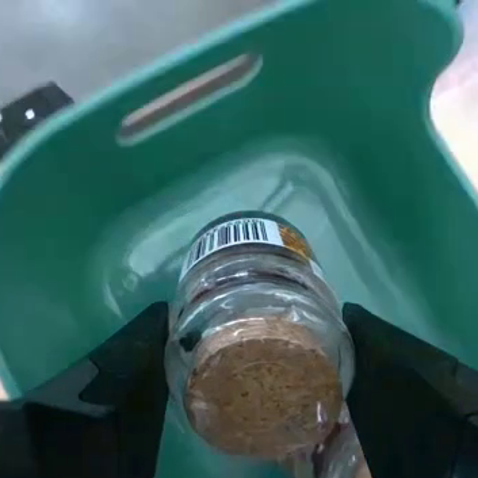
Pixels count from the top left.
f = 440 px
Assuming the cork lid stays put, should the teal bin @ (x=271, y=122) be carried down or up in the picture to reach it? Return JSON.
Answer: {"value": "down"}
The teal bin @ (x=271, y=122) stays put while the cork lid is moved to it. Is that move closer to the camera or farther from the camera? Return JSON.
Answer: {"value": "farther"}
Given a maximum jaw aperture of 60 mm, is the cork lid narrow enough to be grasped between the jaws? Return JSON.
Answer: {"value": true}
